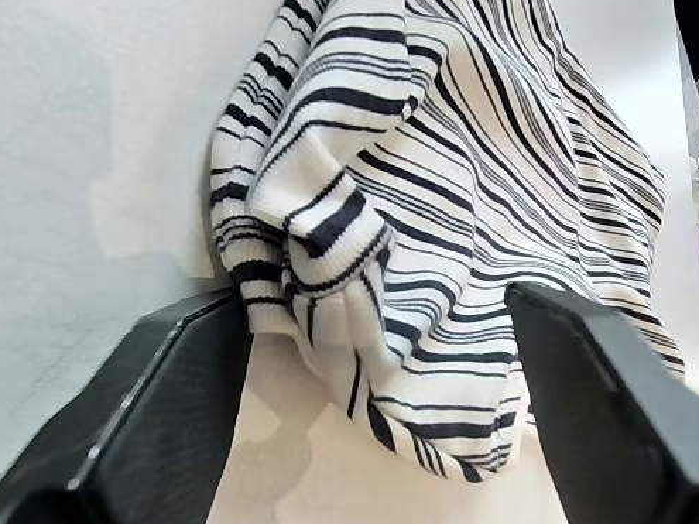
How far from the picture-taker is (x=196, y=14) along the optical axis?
9.8 centimetres

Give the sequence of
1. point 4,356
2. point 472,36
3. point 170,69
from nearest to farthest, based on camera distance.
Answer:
point 4,356
point 170,69
point 472,36

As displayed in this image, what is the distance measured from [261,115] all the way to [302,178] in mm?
25

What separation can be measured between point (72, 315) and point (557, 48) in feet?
0.809

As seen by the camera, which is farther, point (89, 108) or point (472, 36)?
point (472, 36)

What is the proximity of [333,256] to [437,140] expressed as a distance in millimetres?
73

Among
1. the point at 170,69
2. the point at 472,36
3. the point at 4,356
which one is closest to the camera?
the point at 4,356

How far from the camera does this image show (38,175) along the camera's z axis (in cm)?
7.8

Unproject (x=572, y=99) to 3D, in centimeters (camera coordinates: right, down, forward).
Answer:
(12.2, -8.9, 22.6)

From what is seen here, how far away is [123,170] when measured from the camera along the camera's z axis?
0.280 ft

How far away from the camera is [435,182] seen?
0.130 meters

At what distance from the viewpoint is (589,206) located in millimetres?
220

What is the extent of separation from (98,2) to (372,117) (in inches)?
2.24

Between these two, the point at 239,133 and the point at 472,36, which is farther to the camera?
the point at 472,36

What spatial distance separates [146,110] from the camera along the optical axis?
8.9cm

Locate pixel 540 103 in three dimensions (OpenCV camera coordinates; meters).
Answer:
(0.084, -0.070, 0.184)

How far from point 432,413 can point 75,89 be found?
0.103 m

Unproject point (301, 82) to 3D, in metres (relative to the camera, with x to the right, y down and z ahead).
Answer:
(-0.011, -0.040, 0.098)

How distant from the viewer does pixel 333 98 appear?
93 mm

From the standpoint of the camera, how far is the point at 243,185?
3.63 inches

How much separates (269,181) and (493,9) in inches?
5.49

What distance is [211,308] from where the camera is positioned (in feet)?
0.268

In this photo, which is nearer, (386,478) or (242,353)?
(242,353)
